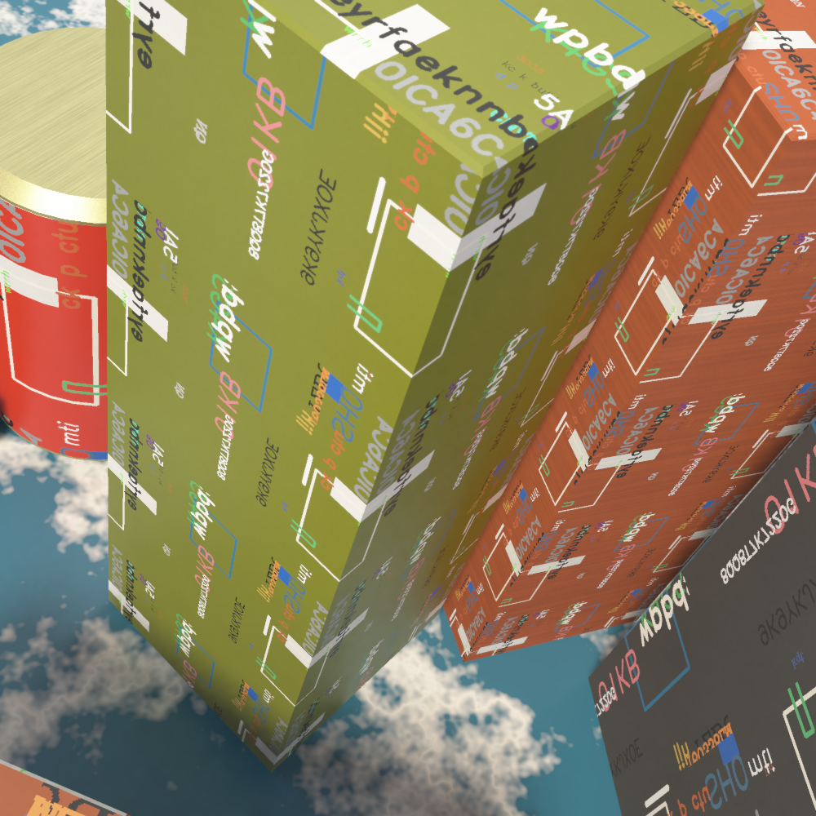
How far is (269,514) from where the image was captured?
210 mm

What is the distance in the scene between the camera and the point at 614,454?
0.239 m

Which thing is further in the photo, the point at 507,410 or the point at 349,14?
the point at 507,410

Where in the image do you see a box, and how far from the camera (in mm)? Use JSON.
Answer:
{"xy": [357, 302], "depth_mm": 155}

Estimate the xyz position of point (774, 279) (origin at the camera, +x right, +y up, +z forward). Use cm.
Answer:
(6.8, 2.4, 20.0)

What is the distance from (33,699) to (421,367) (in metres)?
0.189

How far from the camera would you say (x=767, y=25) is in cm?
18.5

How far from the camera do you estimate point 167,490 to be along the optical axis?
239mm

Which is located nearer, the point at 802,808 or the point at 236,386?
the point at 236,386

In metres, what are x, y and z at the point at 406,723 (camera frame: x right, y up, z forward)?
(0.000, -0.090, 0.309)

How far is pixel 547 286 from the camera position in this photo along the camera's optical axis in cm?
17.8

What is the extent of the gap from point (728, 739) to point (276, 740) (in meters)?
0.111

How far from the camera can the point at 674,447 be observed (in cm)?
24.6

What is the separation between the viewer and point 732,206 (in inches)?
7.18

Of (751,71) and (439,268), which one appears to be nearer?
(439,268)

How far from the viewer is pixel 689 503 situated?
10.92 inches

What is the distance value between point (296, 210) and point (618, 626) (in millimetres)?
229

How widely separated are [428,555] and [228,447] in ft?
0.223
